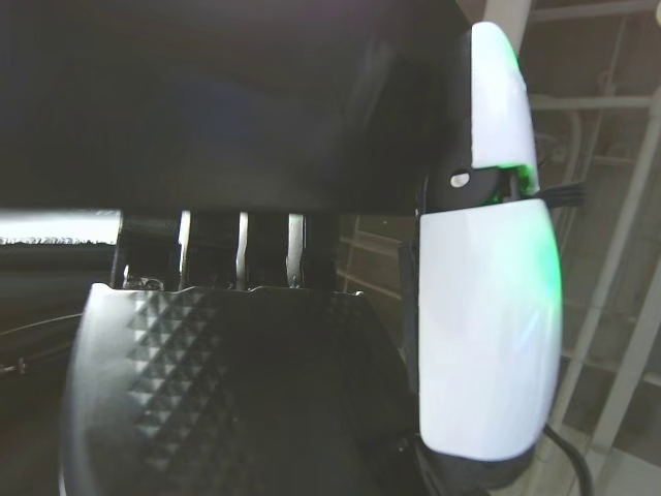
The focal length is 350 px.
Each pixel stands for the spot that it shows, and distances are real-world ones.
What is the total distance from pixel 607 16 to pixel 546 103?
50.2cm

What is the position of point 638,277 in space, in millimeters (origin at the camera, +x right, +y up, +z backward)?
(1569, -25, -1767)

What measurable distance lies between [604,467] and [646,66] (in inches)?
88.81

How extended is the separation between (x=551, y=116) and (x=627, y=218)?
785 millimetres

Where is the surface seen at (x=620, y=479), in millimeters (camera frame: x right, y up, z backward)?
(1657, -1231, -1962)

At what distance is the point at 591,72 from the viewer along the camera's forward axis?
1.85 m

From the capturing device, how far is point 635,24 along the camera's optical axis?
1.73 meters

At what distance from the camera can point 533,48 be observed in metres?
1.95

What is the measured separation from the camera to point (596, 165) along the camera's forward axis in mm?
1899

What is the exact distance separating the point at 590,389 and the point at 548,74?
6.003ft

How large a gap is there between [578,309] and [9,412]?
7.617 ft

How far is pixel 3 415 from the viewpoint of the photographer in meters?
0.44

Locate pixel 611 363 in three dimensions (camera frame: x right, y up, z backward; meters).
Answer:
(1.506, -0.504, -1.869)

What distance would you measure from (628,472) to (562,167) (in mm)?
1838

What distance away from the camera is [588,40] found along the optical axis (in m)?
1.83

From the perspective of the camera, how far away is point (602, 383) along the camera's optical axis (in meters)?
1.90

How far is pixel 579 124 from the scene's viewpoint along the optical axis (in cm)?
192.0

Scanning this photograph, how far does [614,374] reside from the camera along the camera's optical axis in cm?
186.8
